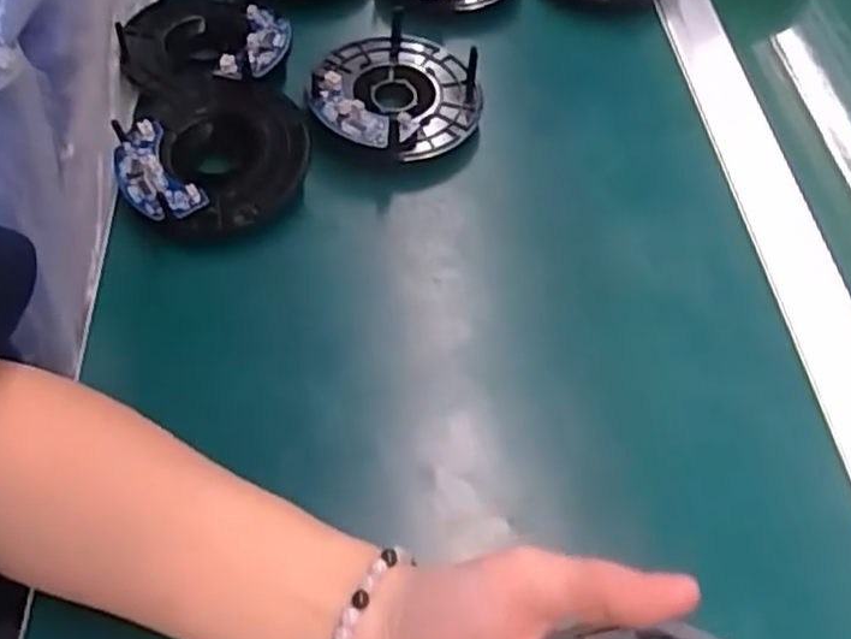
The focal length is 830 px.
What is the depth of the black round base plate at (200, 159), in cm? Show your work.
Edges: (114, 159), (309, 159)
Real size: about 10.8 cm
Apparent size = 309 - 114 = 195 px
Distance from the camera = focal length * real size / apparent size = 830 * 10.8 / 195 = 46.0 cm
